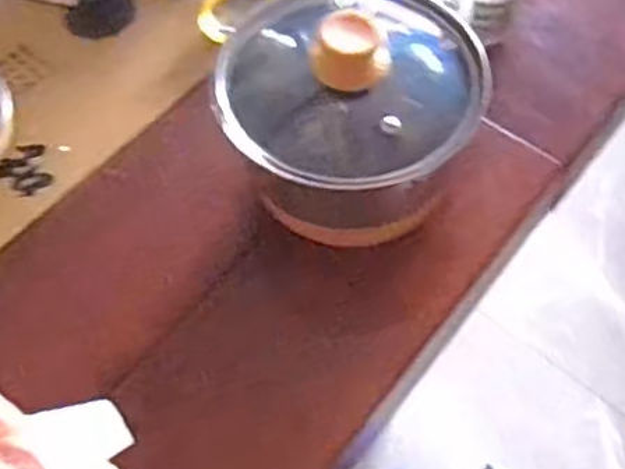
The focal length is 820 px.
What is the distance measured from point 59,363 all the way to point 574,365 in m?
0.908

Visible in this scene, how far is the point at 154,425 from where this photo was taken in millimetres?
484

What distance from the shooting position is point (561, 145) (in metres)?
0.573

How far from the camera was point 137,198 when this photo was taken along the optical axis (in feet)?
1.834

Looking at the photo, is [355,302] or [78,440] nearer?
[78,440]

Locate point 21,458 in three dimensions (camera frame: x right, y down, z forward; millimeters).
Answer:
(-118, 90, 352)

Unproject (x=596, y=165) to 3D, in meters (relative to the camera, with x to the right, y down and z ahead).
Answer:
(0.481, -0.116, 1.358)

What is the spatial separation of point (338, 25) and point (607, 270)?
963 millimetres

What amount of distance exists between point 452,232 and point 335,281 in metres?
0.084

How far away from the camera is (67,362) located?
48.8cm

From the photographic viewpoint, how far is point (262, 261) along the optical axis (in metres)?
0.536

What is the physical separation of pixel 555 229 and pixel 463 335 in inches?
9.66

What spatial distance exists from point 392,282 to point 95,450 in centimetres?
22.5

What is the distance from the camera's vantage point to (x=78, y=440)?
38.0 centimetres

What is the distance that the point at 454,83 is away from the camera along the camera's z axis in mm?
483

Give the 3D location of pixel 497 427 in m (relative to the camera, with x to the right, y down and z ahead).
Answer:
(0.266, 0.275, 1.193)

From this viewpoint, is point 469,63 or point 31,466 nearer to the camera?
point 31,466

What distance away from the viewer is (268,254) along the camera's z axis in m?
0.538

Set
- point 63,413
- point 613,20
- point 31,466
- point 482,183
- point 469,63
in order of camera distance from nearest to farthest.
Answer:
point 31,466 < point 63,413 < point 469,63 < point 482,183 < point 613,20

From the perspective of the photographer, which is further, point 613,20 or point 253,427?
point 613,20

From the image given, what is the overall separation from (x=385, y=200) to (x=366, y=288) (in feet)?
0.194

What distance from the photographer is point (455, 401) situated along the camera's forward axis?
120.7cm

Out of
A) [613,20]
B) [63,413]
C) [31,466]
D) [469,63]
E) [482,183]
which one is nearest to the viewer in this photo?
[31,466]
